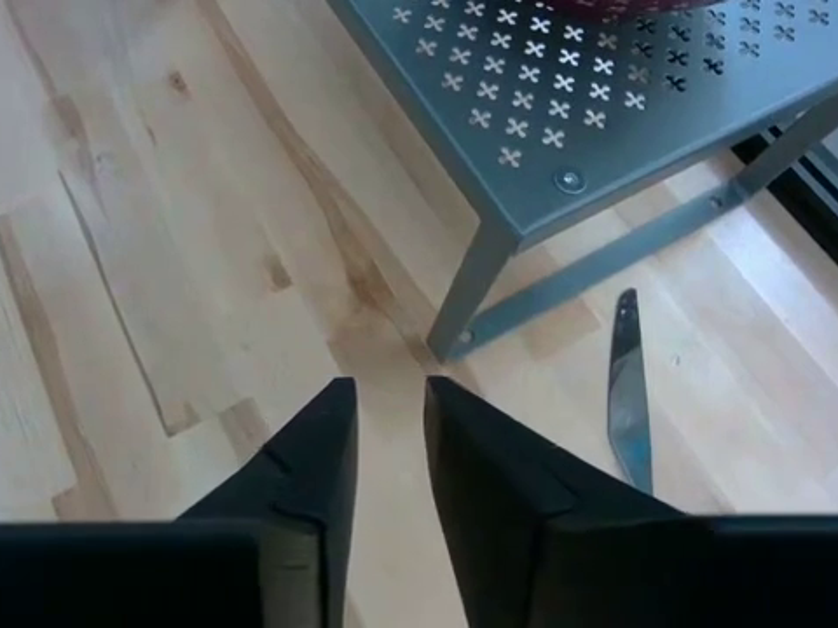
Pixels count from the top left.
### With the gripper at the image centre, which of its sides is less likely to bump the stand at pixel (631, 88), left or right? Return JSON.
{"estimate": "left"}

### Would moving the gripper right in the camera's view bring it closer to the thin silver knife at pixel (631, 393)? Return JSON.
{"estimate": "yes"}

